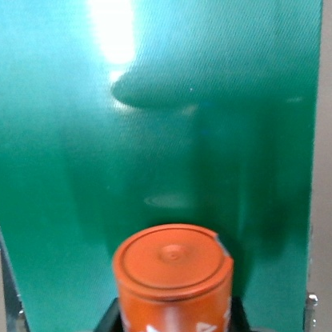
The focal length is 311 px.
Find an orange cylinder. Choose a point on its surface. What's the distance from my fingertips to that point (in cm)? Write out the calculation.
Where the fingertips would meet: pixel (178, 312), depth: about 16.4 cm
Orange cylinder: pixel (173, 308), depth: about 10.1 cm
Ahead = object depth - fingertip depth = 10.1 - 16.4 = -6.3 cm
Right of the fingertips: about 0.2 cm
Down from the fingertips: about -2.6 cm
Distance = sqrt(ahead^2 + right^2 + down^2) = sqrt((-6.3)^2 + 0.2^2 + (-2.6)^2) = 6.8 cm
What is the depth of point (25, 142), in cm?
13.5
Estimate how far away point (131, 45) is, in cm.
12.1
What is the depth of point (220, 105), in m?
0.127
